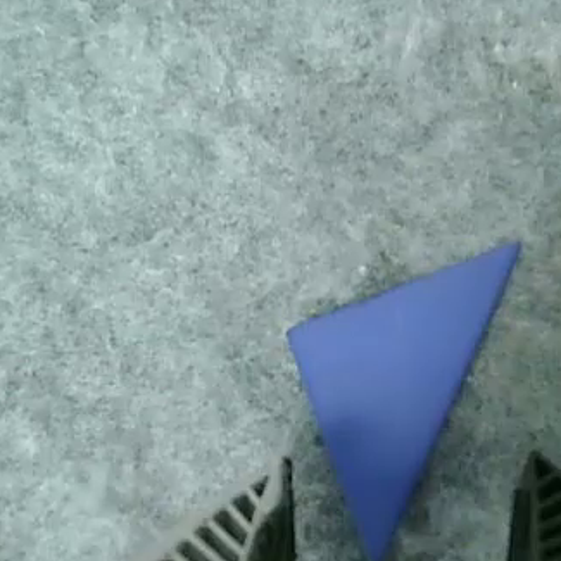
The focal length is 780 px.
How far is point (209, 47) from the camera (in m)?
0.140
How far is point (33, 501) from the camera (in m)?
0.133
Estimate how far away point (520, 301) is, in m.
0.135
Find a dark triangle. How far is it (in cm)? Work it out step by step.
Pixel: (396, 378)
Edge pixels: (287, 333), (453, 407)
Apparent span = sqrt((453 - 287)**2 + (407 - 333)**2) = 182 px
Real span ~ 3.0 cm
Depth = focal length * real span / apparent span = 780 * 3.0 / 182 = 12.9 cm
